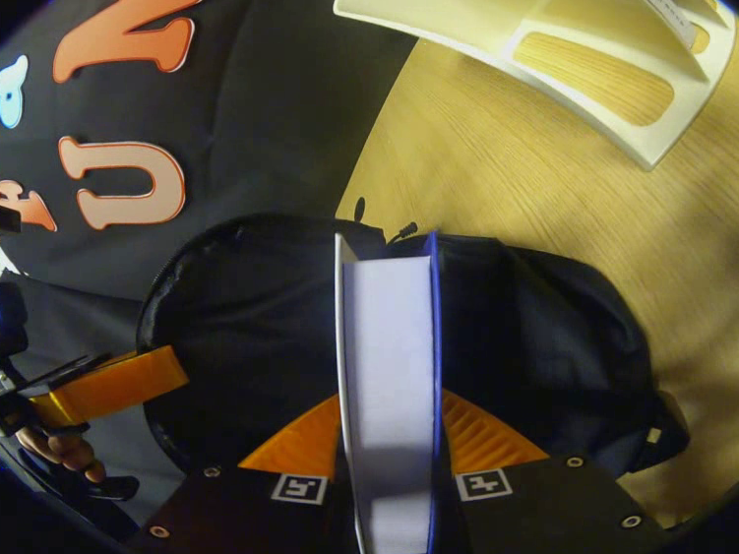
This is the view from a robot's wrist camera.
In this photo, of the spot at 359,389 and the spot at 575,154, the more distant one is the spot at 575,154.
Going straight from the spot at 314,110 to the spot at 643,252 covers 58.8 cm.
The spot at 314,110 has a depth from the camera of 52.5 cm.
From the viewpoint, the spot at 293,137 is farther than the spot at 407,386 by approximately 46.7 cm.
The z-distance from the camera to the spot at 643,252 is 13.1 cm.
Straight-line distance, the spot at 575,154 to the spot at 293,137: 54.8 cm.
